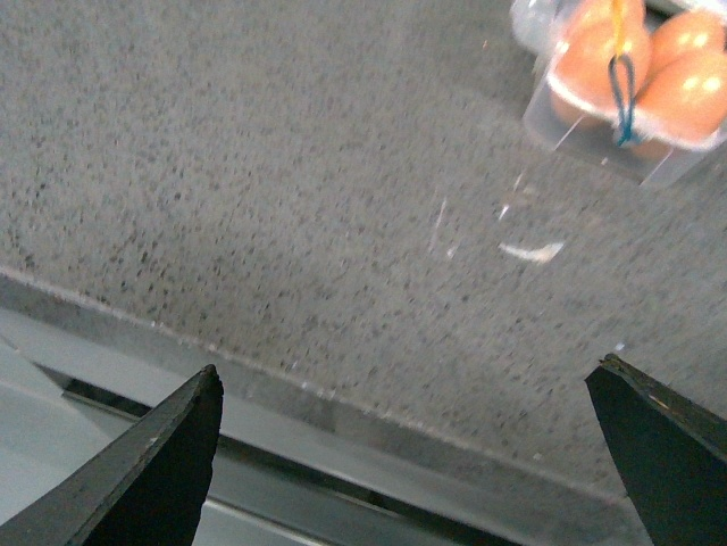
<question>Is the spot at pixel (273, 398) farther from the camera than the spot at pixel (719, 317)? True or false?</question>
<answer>false</answer>
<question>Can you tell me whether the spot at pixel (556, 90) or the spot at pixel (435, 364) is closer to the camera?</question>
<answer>The nearer to the camera, of the spot at pixel (556, 90) and the spot at pixel (435, 364), is the spot at pixel (435, 364).</answer>
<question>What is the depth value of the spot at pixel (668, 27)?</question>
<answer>The z-distance from the camera to the spot at pixel (668, 27) is 10.0 in.</answer>
